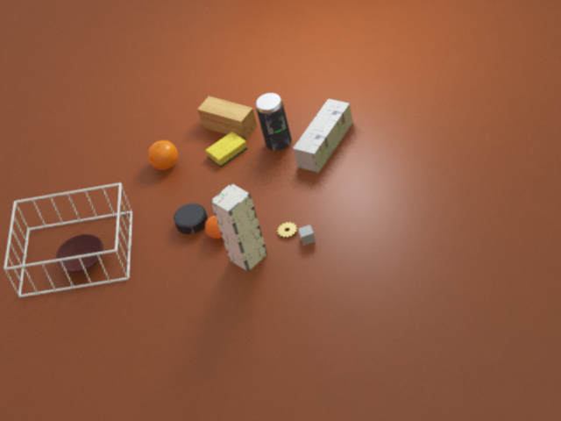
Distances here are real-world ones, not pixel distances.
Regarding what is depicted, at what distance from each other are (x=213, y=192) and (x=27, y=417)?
781mm

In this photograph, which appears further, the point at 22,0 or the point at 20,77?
the point at 22,0

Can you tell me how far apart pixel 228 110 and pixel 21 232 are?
648mm

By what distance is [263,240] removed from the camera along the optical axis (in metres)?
2.996

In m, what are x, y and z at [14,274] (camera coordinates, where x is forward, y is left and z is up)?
(3.148, 0.689, -0.167)

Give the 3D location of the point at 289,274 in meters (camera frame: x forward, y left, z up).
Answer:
(2.972, -0.023, -0.155)

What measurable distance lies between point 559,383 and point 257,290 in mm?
762

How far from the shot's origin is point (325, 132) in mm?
3203

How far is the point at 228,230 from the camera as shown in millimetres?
2926

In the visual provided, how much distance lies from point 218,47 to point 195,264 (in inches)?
34.27

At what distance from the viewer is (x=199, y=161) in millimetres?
3319

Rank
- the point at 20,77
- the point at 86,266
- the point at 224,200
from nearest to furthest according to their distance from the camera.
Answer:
1. the point at 224,200
2. the point at 86,266
3. the point at 20,77

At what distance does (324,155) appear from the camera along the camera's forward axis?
3209 mm

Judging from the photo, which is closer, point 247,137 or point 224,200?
point 224,200

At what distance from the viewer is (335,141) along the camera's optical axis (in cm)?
324.4

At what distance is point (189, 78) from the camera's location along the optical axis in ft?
11.752

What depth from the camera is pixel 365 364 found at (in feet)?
8.991
